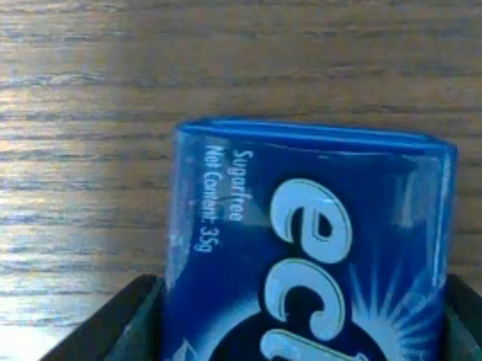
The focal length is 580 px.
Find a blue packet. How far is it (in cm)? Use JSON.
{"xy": [310, 208], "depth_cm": 7.6}
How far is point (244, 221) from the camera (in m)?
0.077
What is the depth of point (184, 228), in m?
0.079
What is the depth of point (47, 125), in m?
0.105
